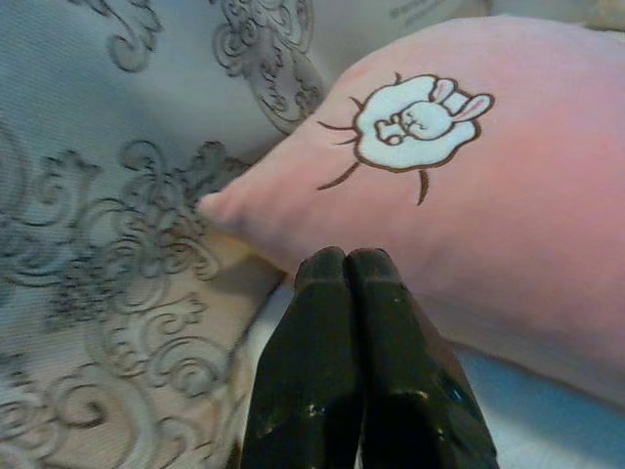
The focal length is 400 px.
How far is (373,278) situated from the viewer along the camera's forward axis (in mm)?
80

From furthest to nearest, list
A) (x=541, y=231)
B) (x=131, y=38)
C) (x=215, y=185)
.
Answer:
(x=215, y=185)
(x=131, y=38)
(x=541, y=231)

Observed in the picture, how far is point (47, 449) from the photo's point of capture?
0.614ft

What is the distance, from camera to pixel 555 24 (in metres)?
0.285

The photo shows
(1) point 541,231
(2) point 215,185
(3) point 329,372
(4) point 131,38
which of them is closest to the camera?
(3) point 329,372

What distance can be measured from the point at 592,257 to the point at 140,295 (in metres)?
0.247

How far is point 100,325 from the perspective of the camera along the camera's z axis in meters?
0.234

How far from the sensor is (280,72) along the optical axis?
1.123 ft

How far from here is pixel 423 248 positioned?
196mm

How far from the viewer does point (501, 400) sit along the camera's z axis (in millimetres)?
230

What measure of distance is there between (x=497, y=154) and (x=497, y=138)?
0.040ft

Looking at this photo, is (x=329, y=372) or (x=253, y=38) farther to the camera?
(x=253, y=38)

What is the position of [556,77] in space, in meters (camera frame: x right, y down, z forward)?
(0.142, -0.096, 0.237)

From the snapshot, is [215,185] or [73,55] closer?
[73,55]

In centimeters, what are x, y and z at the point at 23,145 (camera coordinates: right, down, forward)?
(-14.4, -4.6, 19.5)

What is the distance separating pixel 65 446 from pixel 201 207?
5.39 inches

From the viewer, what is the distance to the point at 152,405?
0.693ft

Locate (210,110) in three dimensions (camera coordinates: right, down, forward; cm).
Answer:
(-7.5, -8.9, 28.1)

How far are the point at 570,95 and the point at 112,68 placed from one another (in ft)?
0.843

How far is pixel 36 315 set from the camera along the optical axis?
0.210m

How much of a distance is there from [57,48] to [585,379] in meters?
0.307

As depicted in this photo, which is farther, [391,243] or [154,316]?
[154,316]

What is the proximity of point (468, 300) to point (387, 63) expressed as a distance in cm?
18.4
